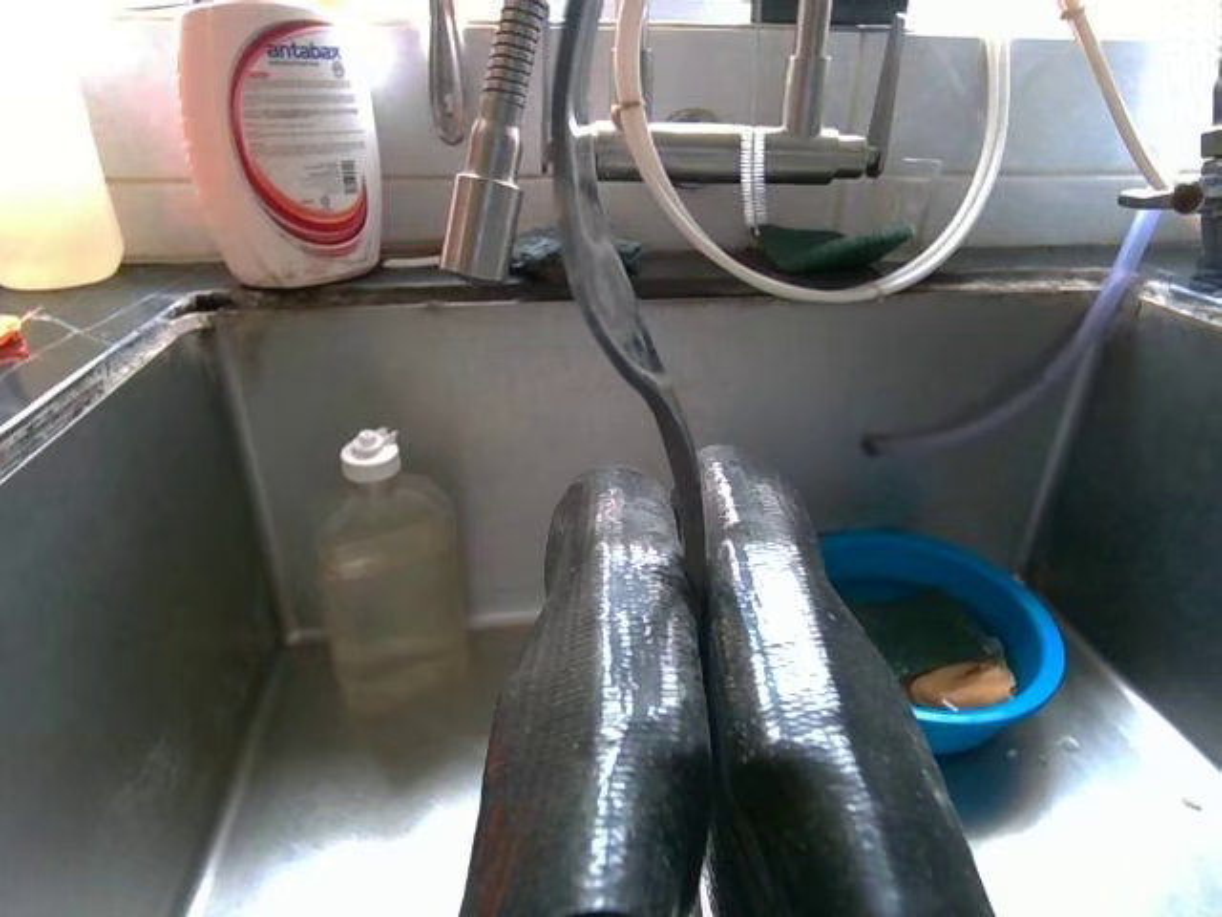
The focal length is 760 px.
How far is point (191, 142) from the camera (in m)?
0.35
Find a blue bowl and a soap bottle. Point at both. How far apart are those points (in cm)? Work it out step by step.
Blue bowl: pixel (871, 564), depth ≈ 48.2 cm
Soap bottle: pixel (392, 572), depth ≈ 39.1 cm
Difference across the image ≈ 27.8 cm
Depth difference = 48.2 - 39.1 = 9.1 cm
Total distance = √(difference across the image² + depth difference²) = √(27.8² + 9.1²) = 29.3 cm
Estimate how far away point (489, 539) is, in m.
0.46
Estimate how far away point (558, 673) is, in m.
0.06
